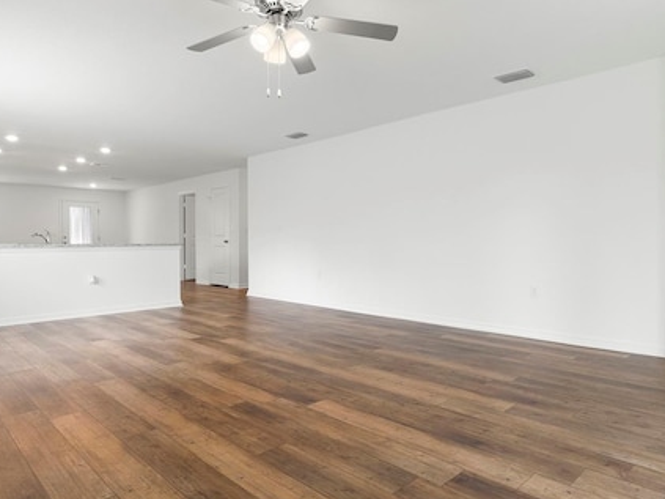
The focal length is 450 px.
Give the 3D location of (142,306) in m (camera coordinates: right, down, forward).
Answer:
(-2.80, 0.83, 6.53)

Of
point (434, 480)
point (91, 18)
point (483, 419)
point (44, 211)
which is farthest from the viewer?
point (44, 211)

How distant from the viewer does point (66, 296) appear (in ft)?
19.0

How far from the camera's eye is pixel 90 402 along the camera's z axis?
2.74 m

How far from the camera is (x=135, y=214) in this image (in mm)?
12489

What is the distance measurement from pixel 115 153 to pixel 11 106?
2684 mm

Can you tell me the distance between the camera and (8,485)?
1810mm

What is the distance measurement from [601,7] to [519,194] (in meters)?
1.97

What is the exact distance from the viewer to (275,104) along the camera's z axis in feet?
16.3

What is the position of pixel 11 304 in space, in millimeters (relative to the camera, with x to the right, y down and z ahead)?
(-3884, 664, 5368)

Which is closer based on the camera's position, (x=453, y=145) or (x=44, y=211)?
(x=453, y=145)

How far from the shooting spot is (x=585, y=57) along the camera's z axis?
369cm

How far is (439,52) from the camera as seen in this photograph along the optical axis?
11.7 ft

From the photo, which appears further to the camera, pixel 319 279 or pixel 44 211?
pixel 44 211

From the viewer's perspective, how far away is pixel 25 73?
12.7 feet

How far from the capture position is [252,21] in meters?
3.06

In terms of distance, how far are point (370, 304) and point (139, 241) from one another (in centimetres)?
847

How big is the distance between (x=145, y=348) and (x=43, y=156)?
5497mm

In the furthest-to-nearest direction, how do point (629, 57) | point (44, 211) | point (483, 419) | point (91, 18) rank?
point (44, 211) → point (629, 57) → point (91, 18) → point (483, 419)

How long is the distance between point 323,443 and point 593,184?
344 centimetres

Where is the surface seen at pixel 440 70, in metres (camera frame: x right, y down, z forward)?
(0.96, -1.59, 3.96)

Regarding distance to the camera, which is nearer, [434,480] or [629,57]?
[434,480]

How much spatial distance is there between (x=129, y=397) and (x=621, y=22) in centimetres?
415
